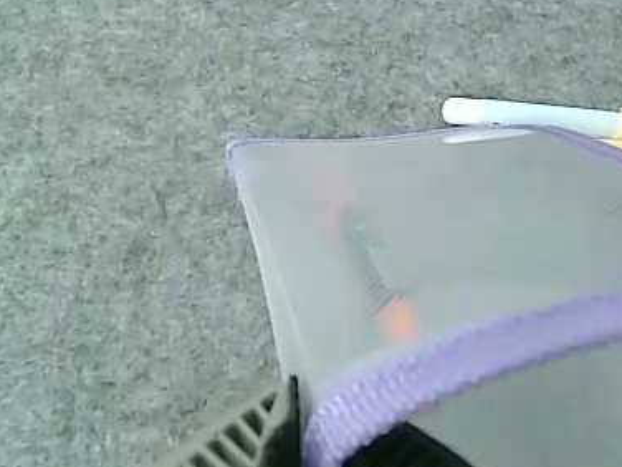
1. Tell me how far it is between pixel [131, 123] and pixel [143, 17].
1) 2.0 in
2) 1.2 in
1
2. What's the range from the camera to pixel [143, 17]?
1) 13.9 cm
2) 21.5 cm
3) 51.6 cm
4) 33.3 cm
4
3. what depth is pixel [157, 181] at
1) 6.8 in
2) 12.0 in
2
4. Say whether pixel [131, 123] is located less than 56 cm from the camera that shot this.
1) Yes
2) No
1
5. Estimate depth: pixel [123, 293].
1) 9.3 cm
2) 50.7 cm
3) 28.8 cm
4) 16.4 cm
3
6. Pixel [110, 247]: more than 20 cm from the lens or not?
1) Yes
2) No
1
